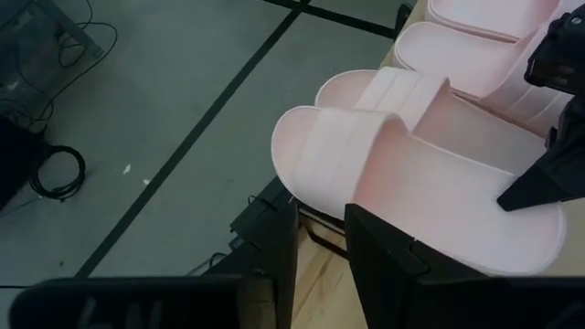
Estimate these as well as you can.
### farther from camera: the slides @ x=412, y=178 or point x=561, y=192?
The slides @ x=412, y=178.

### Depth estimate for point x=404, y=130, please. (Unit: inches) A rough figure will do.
About 12 inches.

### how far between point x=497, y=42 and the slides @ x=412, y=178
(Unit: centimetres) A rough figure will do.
About 20 centimetres.

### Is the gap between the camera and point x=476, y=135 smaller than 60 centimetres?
Yes.

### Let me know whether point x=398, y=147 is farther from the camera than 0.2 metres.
Yes.

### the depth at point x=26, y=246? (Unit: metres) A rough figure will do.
About 1.62 metres.

